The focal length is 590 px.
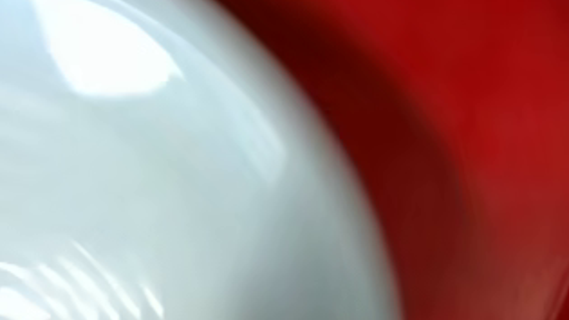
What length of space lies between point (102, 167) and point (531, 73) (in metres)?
0.100

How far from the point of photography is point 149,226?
0.146 m

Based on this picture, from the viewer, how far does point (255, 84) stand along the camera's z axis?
5.19 inches

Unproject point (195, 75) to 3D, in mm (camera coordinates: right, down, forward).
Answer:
(-19, -18, 132)

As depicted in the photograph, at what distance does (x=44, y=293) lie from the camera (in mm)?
155

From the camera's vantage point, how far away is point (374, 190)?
139 millimetres

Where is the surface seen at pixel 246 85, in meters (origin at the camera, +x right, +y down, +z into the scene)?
(-0.008, -0.016, 0.132)

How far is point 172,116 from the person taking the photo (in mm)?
136

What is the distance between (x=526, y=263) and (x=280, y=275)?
2.47 inches

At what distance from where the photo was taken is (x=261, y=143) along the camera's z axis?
136mm

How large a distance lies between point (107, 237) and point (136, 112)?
0.110 ft

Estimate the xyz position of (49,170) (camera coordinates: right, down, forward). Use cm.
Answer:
(-5.4, 0.3, 14.3)

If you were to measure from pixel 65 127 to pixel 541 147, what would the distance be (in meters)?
0.109

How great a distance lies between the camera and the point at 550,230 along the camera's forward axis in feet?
0.457

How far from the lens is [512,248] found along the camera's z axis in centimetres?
14.2

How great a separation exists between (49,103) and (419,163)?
8.5 cm

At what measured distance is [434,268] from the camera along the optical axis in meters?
0.145

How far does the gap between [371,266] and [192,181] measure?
49 millimetres

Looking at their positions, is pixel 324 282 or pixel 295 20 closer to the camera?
pixel 295 20

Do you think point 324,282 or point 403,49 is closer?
point 403,49
